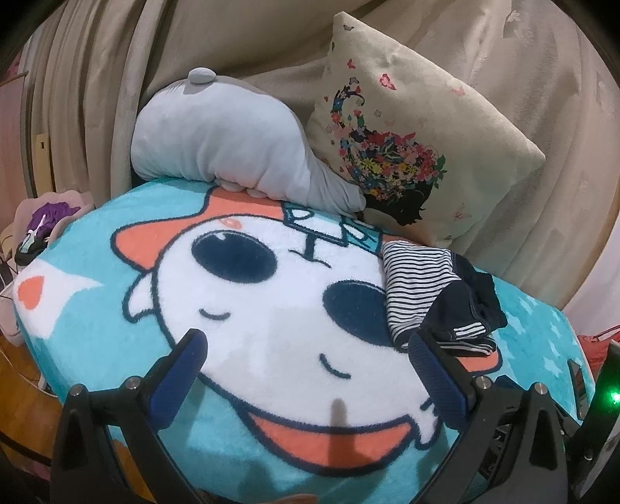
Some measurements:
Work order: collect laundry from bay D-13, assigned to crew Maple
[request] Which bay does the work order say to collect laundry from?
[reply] Bay D-13
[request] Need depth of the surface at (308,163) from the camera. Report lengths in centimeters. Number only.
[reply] 33.5
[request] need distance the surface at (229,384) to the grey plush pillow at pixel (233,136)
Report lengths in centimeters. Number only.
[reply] 30.1
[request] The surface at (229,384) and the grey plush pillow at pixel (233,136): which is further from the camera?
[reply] grey plush pillow at pixel (233,136)
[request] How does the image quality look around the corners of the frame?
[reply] The corners are dark and the view looks curved, as if taken through a wide-angle lens.
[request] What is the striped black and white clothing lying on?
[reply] The striped clothing is lying on the blanket with the big cartoon face.
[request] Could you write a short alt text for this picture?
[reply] A robot gripper reaches over a bed with a cartoon blanket, two cushions and a folded striped garment.
